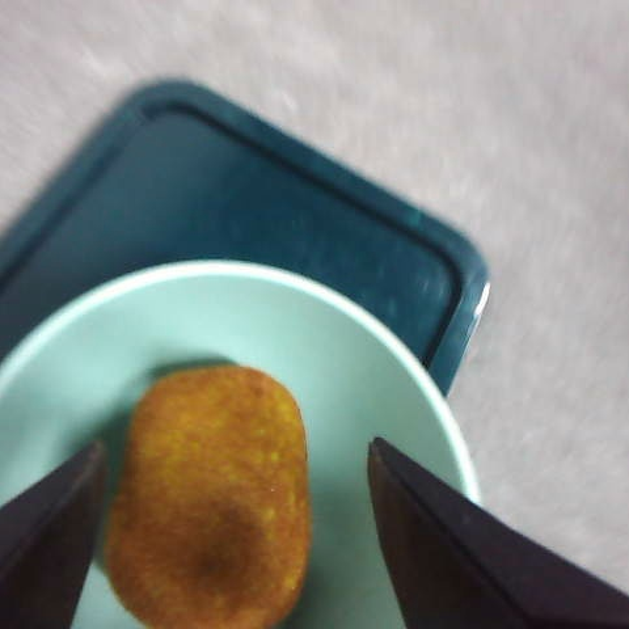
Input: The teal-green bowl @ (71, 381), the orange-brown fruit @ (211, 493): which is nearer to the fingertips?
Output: Should be the orange-brown fruit.
